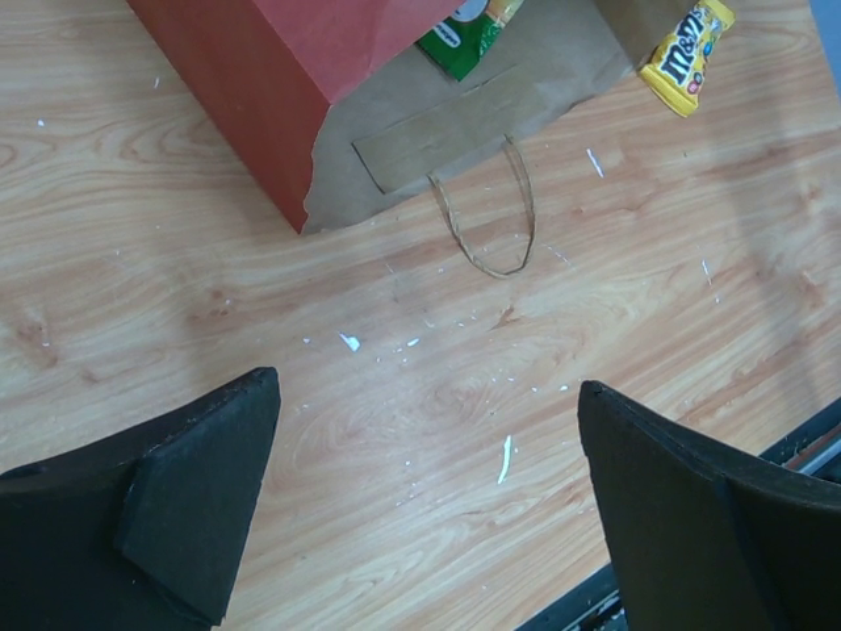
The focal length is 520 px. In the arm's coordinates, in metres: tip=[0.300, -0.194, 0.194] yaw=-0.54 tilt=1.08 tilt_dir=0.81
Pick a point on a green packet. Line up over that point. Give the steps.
Green packet: at (460, 40)
Where the gripper would land: (316, 392)
Gap right in the image ≈ 0.082 m
Gap up in the image ≈ 0.252 m
Image right, in the arm's axes = (cos(yaw), sin(yaw)) = (cos(-0.54), sin(-0.54)) = (0.858, -0.514)
Image up, in the arm's axes = (-sin(yaw), cos(yaw)) = (0.514, 0.858)
Move = gap right × image right + gap up × image up = 0.082 × (0.858, -0.514) + 0.252 × (0.514, 0.858) = (0.200, 0.174) m
Goal = tip + move = (0.300, -0.194) + (0.200, 0.174) = (0.500, -0.020) m
Distance to move = √(0.200² + 0.174²) = 0.265 m
Already lined up (within 0.02 m)? 0.265 ≥ 0.02, so no
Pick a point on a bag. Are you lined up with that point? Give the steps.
Bag: at (334, 157)
Where the gripper would land: (316, 392)
Gap right in the image ≈ 0.000 m
Gap up in the image ≈ 0.152 m
Image right, in the arm's axes = (cos(yaw), sin(yaw)) = (cos(-0.54), sin(-0.54)) = (0.858, -0.514)
Image up, in the arm's axes = (-sin(yaw), cos(yaw)) = (0.514, 0.858)
Move = gap right × image right + gap up × image up = 0.000 × (0.858, -0.514) + 0.152 × (0.514, 0.858) = (0.078, 0.130) m
Goal = tip + move = (0.300, -0.194) + (0.078, 0.130) = (0.378, -0.064) m
Distance to move = √(0.078² + 0.130²) = 0.152 m
Lined up (within 0.02 m)? 0.152 ≥ 0.02, so no
